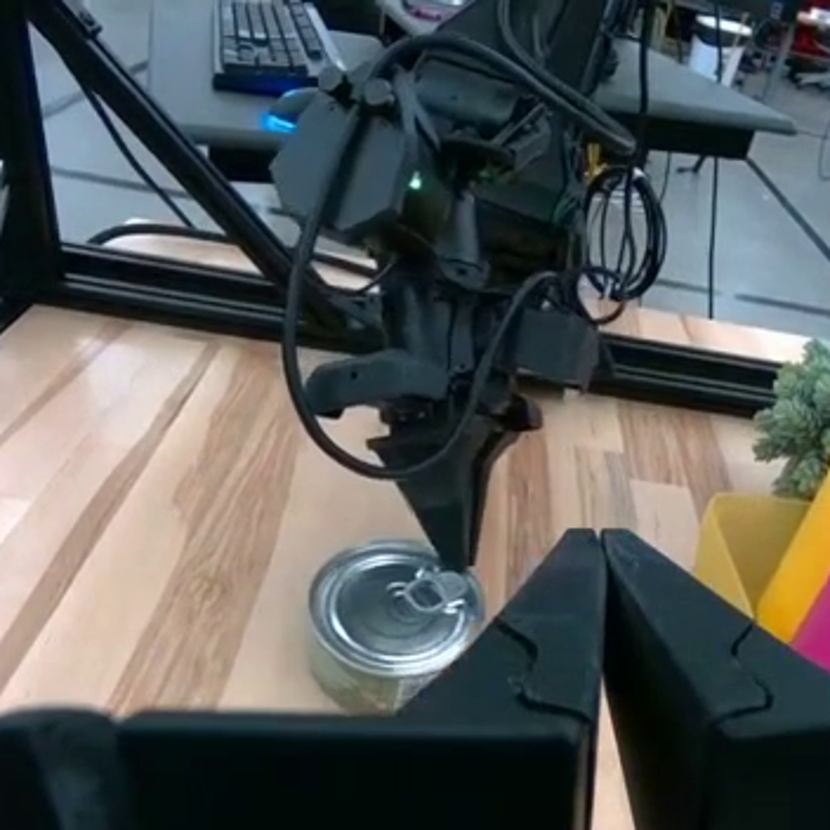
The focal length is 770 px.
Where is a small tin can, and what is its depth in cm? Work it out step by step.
Position in the image: (397, 609)
Opposite edges: (318, 683), (438, 563)
Apparent size = sqrt((438 - 318)^2 + (683 - 563)^2) = 170 px
True size ≈ 8.2 cm
Distance from the camera = focal length * true size / apparent size = 770 * 8.2 / 170 = 37.1 cm
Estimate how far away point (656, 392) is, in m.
0.63
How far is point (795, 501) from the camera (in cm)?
43.7
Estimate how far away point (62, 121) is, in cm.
316.4
